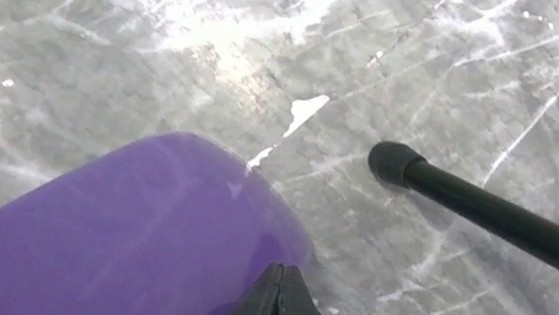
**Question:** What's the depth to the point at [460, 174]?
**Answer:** around 25.1 cm

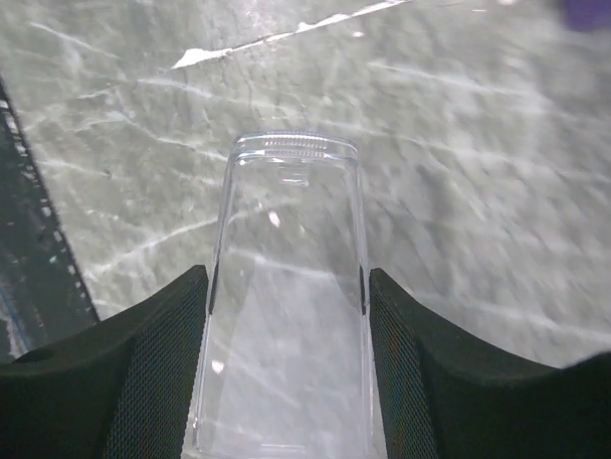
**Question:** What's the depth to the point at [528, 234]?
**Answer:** around 20.5 cm

